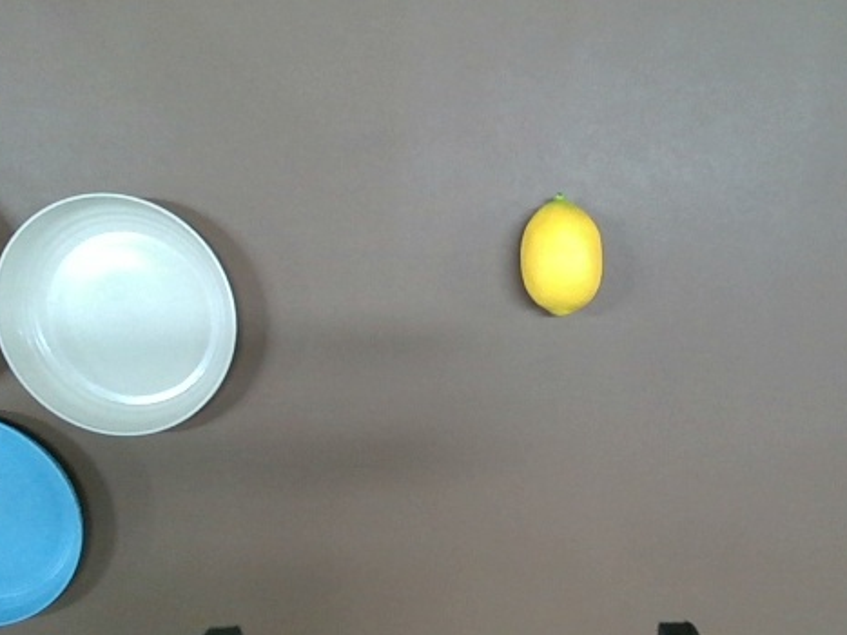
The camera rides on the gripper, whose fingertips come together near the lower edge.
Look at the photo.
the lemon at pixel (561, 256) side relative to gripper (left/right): Right
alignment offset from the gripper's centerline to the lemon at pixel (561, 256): Right 6 centimeters, up 11 centimeters
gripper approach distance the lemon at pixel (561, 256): 38 centimeters
